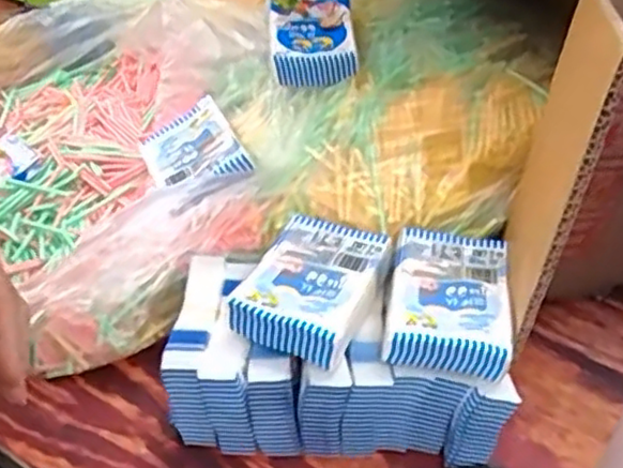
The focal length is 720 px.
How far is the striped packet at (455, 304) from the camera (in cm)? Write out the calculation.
Endpoints: (448, 232), (448, 372)
Real size: about 8.6 cm
Size in pixels = 372 - 232 = 140 px
Depth = focal length * real size / size in pixels = 720 * 8.6 / 140 = 44.2 cm
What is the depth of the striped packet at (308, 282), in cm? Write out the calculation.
Endpoints: (338, 223), (276, 351)
Real size: about 8.8 cm
Size in pixels = sqrt((338 - 276)^2 + (351 - 223)^2) = 142 px
Depth = focal length * real size / size in pixels = 720 * 8.8 / 142 = 44.6 cm
